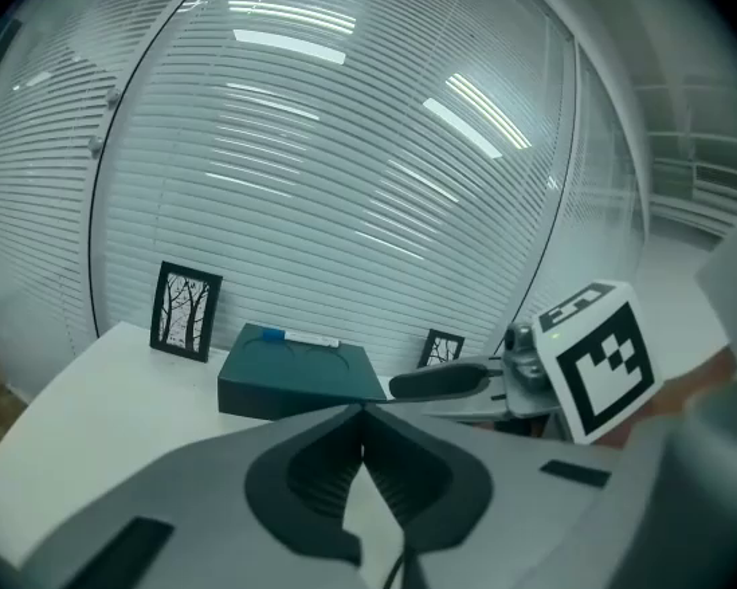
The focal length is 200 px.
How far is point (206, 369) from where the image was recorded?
10.56 inches

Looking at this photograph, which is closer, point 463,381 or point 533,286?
point 463,381

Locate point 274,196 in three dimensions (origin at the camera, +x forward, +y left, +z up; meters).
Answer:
(0.306, 0.156, 0.166)

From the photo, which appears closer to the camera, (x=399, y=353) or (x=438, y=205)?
(x=438, y=205)

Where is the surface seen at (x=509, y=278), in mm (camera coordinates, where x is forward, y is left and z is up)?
(528, -414, 53)

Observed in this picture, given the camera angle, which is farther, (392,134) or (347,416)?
(392,134)

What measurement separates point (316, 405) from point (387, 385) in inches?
8.60

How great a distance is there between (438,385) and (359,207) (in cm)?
31.3

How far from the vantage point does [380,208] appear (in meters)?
0.364

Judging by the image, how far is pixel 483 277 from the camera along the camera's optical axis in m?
0.491

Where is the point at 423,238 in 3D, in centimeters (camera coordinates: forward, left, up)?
(40.7, -11.4, 11.8)

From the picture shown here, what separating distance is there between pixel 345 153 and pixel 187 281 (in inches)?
13.48

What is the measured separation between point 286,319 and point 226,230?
19.7 cm

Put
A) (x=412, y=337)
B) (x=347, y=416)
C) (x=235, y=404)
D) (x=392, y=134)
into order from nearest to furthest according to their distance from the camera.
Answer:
(x=347, y=416)
(x=235, y=404)
(x=392, y=134)
(x=412, y=337)

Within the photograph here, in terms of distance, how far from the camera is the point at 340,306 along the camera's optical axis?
40.0cm

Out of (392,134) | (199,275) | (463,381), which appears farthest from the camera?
(392,134)

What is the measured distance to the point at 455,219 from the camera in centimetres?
41.5

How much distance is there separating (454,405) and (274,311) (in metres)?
0.346

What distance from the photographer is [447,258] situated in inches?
17.28

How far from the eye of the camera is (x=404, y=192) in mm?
366

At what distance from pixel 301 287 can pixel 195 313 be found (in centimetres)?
19.1

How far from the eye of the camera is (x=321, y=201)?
0.332 m

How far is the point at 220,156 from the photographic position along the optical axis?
256 millimetres
